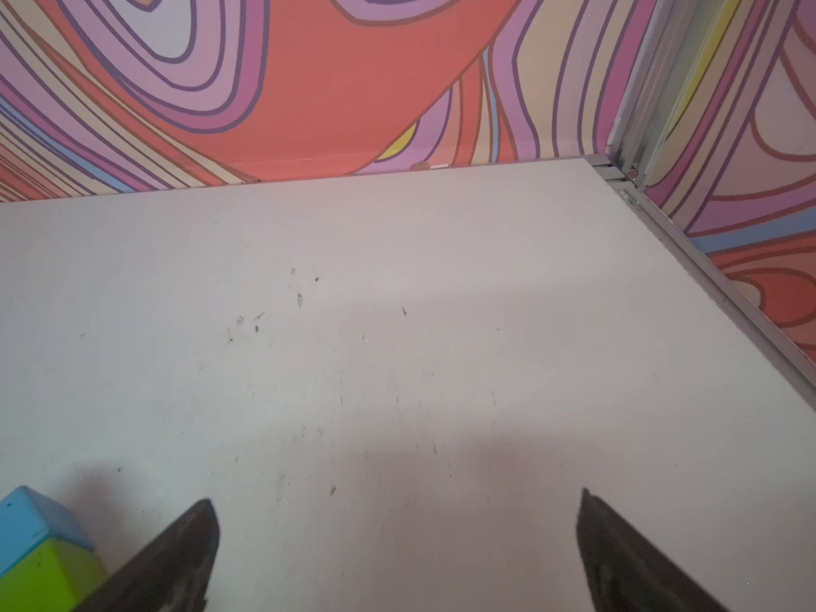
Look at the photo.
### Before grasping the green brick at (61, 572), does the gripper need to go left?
yes

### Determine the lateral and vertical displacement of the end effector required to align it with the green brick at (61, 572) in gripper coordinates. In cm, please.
11.9cm left, 4.6cm down

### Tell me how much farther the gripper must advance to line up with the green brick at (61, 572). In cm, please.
1.3cm

